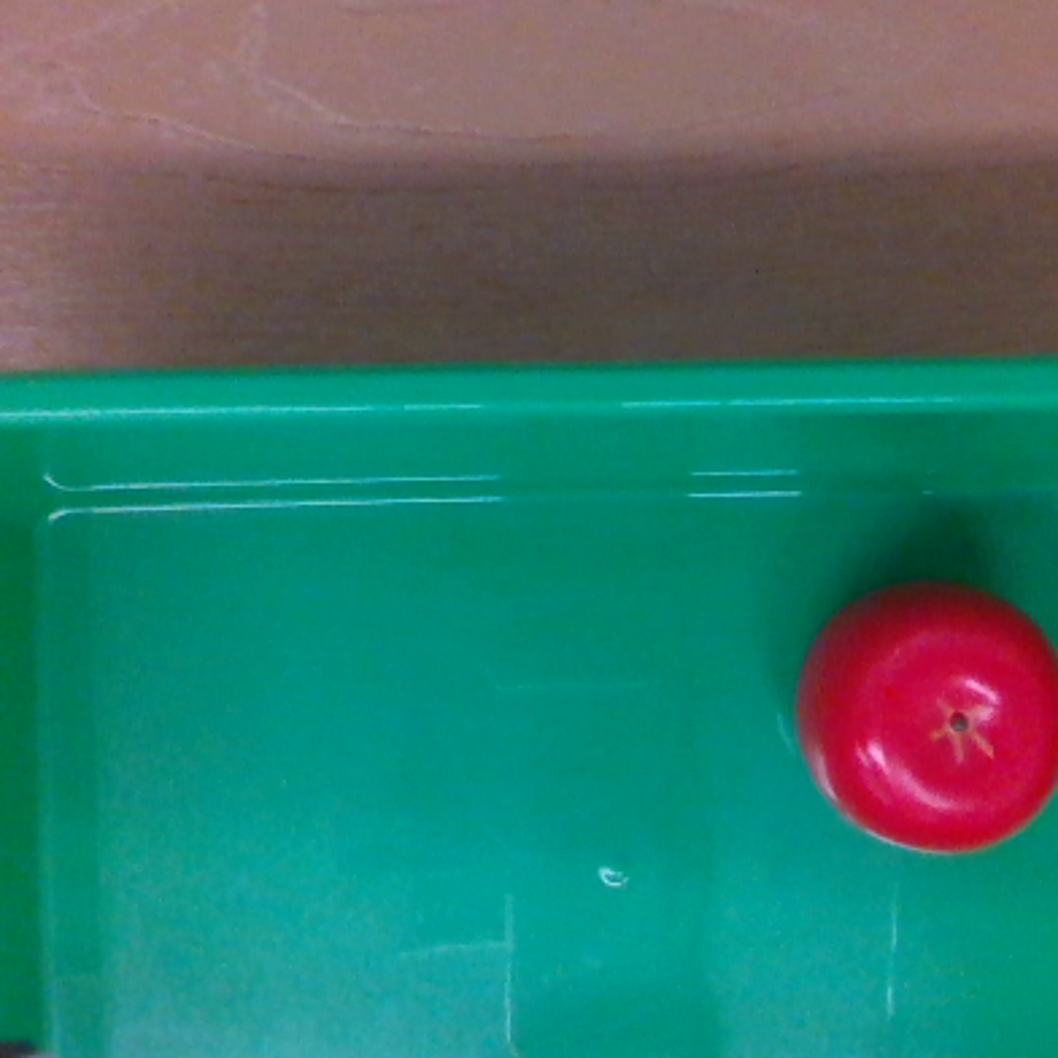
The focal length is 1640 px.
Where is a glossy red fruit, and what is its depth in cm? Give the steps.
Position in the image: (932, 719)
Edges: (935, 584), (935, 851)
Span in the image = 851 − 584 = 267 px
Physical span ≈ 7.2 cm
Depth = focal length × physical span / span in the image = 1640 × 7.2 / 267 = 44.2 cm
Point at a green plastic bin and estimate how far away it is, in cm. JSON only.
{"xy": [546, 390], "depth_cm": 37.6}
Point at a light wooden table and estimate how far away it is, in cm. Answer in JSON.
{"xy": [600, 52], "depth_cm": 50.4}
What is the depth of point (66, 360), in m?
0.501
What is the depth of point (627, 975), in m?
0.504
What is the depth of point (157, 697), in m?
0.498
